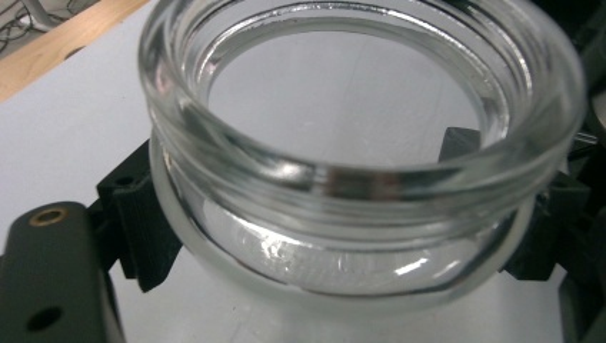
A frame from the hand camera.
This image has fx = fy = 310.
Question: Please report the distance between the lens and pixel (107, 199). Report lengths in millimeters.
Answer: 74 millimeters

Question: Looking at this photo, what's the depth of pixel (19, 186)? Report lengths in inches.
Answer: 9.5 inches

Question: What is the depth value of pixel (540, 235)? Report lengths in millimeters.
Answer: 75 millimeters

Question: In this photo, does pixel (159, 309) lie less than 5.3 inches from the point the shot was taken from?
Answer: no

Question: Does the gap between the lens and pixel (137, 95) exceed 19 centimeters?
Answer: yes

